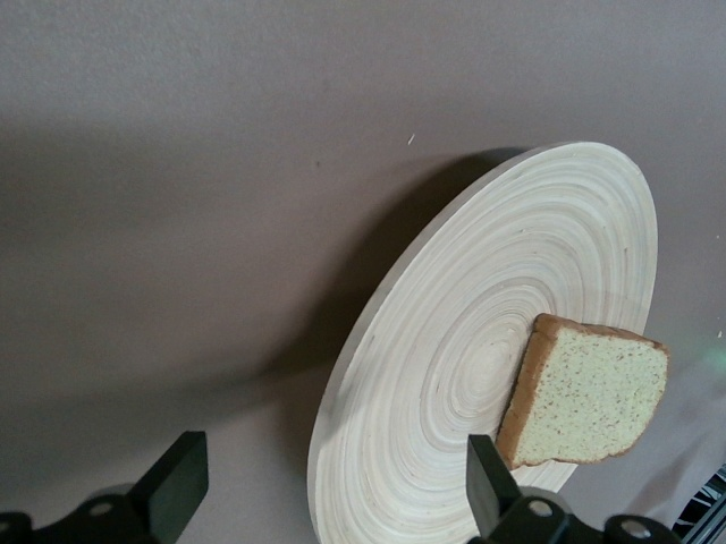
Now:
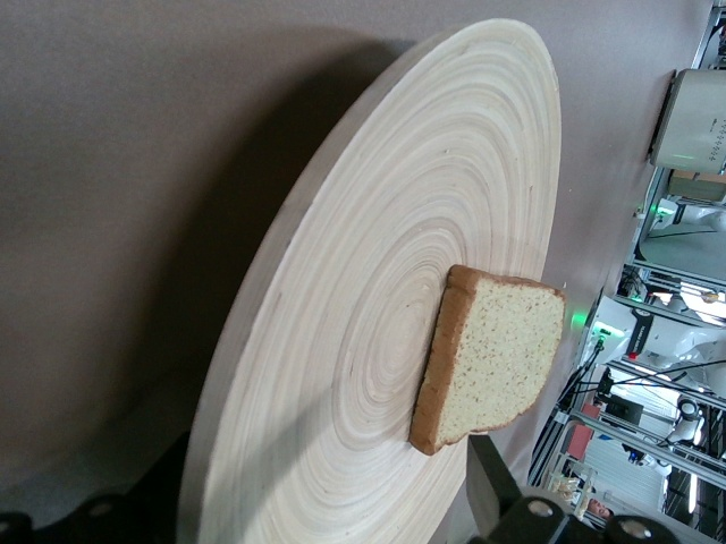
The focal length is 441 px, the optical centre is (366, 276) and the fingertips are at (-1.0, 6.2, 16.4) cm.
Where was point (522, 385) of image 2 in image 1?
[613, 428]
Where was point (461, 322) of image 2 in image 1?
[541, 362]
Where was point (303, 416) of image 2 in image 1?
[394, 414]
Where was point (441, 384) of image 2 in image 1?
[522, 412]
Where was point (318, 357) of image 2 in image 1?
[408, 375]
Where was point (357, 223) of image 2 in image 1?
[439, 287]
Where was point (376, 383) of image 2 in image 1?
[460, 401]
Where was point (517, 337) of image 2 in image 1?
[606, 382]
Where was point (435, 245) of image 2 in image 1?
[519, 298]
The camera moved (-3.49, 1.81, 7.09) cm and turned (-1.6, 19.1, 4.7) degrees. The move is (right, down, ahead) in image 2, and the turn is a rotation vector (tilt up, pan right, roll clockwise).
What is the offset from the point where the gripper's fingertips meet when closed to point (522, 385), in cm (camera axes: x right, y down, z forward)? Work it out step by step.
Same point in image 1: (613, 428)
Lens distortion: small
With the camera's turn undone = (613, 428) rotated by (1.6, -19.1, -4.7) degrees = (453, 385)
Disparity in x = 453 − 522 = -69 px
Pixels from centre = 453 − 366 = 87 px
Depth = (focal length × move right − pixels from centre × move ahead) / disparity = (441 × (-3.49) − 87 × 7.09) / (-69) = (-1539.09 − 616.83) / (-69) = -2155.92 / (-69) = 31.2 cm
Right of the camera = (x − centre x) × depth / focal length = (522 − 366) × 31.2 / 441 = 11.0 cm
Down from the camera = (y − centre y) × depth / focal length = (385 − 276) × 31.2 / 441 = 7.7 cm
Offset = (right, down, depth) − fingertips = (11.0, 7.7, 31.2) − (-1.0, 6.2, 16.4) = (12.0, 1.5, 14.8) cm
Between the fingers? no
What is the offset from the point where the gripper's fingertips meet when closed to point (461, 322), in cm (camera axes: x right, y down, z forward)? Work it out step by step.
Same point in image 1: (541, 362)
Lens distortion: small
With the camera's turn undone = (541, 362) rotated by (1.6, -19.1, -4.7) degrees = (391, 336)
Disparity in x = 391 − 461 = -70 px
Pixels from centre = 391 − 366 = 25 px
Depth = (focal length × move right − pixels from centre × move ahead) / disparity = (441 × (-3.49) − 25 × 7.09) / (-70) = (-1539.09 − 177.25) / (-70) = -1716.34 / (-70) = 24.5 cm
Right of the camera = (x − centre x) × depth / focal length = (461 − 366) × 24.5 / 441 = 5.3 cm
Down from the camera = (y − centre y) × depth / focal length = (322 − 276) × 24.5 / 441 = 2.6 cm
Offset = (right, down, depth) − fingertips = (5.3, 2.6, 24.5) − (-1.0, 6.2, 16.4) = (6.3, -3.6, 8.1) cm
Between the fingers? no
